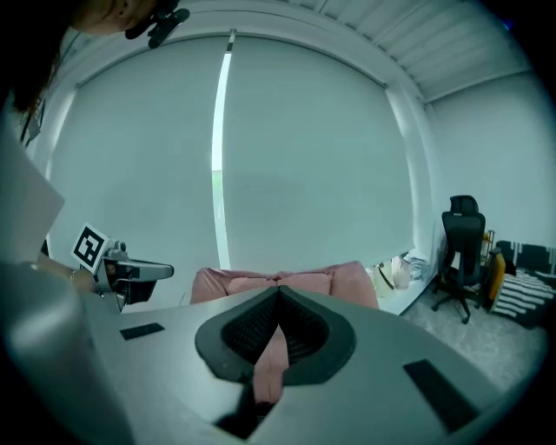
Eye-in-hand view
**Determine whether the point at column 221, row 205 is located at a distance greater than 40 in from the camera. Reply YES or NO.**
NO

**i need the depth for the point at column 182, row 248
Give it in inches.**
It's roughly 19.7 in from the lens.

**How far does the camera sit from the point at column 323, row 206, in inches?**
It's roughly 27.4 in from the lens.

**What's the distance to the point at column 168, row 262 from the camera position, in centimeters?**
Around 48.4 cm.

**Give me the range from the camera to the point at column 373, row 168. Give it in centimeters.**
Looks like 81.4 cm.

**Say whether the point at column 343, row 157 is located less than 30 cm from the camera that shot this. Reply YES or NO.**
NO

